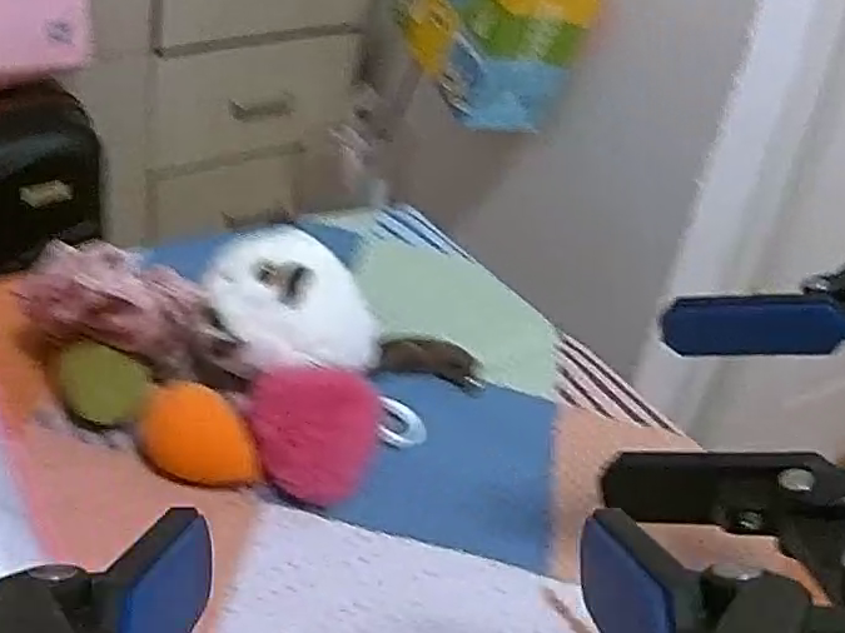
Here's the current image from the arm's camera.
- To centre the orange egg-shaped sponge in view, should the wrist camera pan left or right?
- Left
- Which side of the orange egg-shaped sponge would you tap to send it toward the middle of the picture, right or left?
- Left
